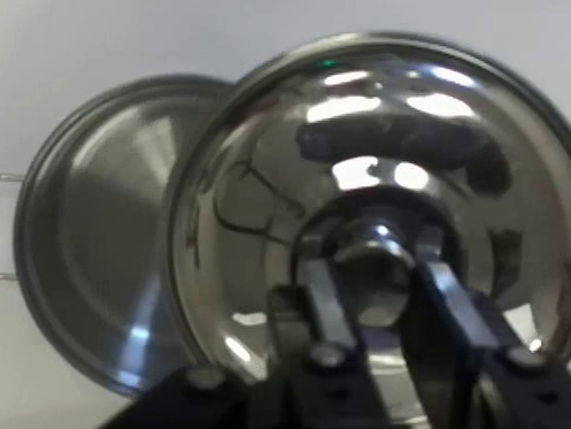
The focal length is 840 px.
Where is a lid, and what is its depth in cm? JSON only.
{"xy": [379, 184], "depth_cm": 18.1}
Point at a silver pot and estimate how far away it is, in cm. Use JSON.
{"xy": [97, 236], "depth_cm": 25.7}
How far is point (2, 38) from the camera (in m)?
0.276
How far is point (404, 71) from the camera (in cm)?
17.7
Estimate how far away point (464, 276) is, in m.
0.186
